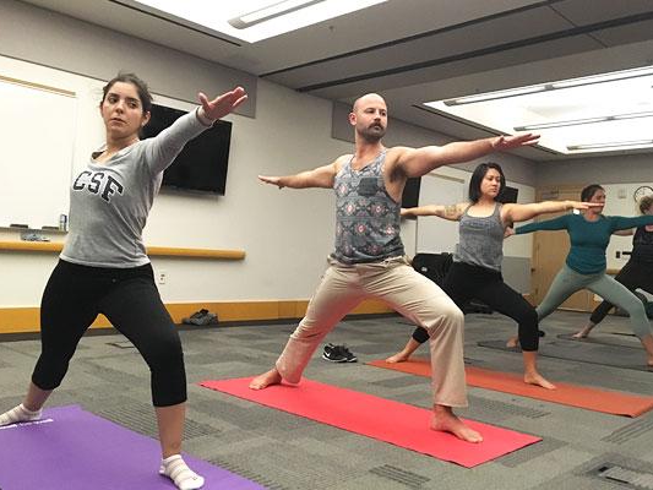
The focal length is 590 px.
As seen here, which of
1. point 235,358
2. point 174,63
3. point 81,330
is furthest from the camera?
point 174,63

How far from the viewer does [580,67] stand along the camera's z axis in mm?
5906

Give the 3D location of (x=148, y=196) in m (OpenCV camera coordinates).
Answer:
(-0.63, -0.17, 2.08)

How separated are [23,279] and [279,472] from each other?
3583mm

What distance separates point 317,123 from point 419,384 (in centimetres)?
417

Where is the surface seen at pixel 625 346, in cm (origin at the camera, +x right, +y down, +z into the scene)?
(307, 104, 605)

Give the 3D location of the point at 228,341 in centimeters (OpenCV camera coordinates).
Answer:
(-87, 85, 521)

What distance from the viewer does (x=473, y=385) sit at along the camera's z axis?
382cm

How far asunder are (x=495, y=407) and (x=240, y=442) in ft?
5.07

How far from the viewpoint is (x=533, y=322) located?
3721 millimetres

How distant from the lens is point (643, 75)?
20.3 feet

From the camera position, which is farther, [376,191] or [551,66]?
[551,66]

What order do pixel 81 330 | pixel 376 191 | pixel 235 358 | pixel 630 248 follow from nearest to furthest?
pixel 81 330 → pixel 376 191 → pixel 235 358 → pixel 630 248

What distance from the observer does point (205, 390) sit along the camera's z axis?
3348 millimetres

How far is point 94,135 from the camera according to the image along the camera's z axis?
519cm

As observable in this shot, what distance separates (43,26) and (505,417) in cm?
460

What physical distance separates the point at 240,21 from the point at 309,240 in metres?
2.90

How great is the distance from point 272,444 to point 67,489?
0.85 metres

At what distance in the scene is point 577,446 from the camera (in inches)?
103

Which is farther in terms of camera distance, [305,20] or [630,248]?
[630,248]

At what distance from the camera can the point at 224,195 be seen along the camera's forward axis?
622 centimetres

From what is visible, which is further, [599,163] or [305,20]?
[599,163]

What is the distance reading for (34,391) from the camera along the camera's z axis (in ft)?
7.60
